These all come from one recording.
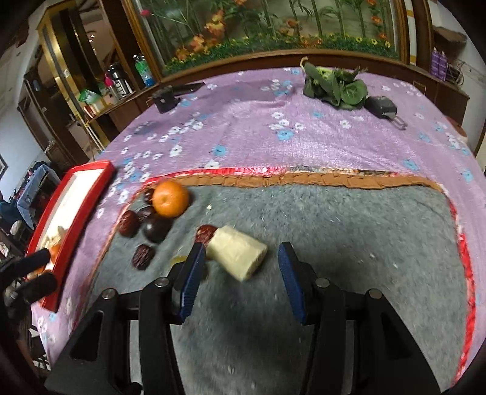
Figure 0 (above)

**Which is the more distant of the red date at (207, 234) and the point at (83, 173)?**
The point at (83, 173) is farther.

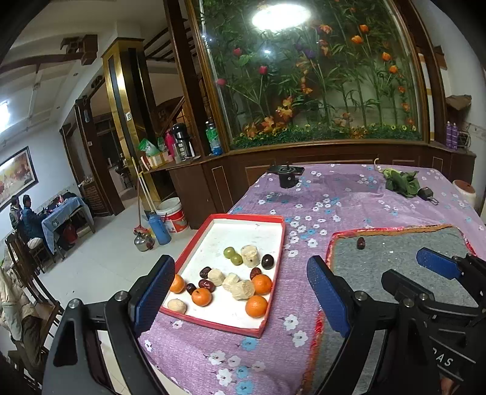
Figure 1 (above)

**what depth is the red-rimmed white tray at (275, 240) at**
Looks like 417 mm.

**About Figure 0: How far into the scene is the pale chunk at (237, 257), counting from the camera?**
Estimated at 116 mm.

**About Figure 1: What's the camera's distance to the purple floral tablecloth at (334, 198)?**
Estimated at 520 mm.

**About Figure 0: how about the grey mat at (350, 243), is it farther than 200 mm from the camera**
no

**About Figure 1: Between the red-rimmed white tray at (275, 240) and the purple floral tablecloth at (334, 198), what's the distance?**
Roughly 253 mm.

